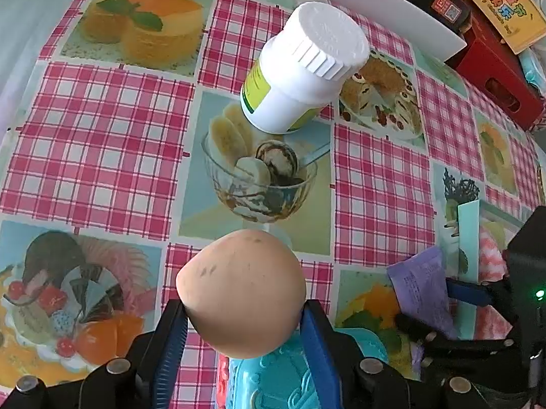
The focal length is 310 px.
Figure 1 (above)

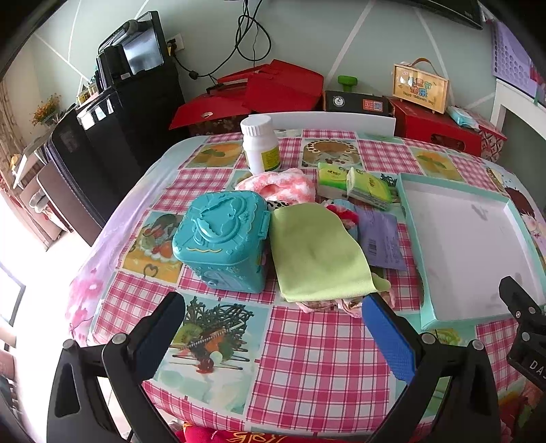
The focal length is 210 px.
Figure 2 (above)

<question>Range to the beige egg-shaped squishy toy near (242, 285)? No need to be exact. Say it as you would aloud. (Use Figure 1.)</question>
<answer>ten centimetres</answer>
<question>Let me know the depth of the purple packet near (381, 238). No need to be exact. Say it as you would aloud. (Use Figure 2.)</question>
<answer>twenty-two centimetres</answer>
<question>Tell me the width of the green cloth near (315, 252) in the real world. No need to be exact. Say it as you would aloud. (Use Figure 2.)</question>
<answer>eight centimetres</answer>
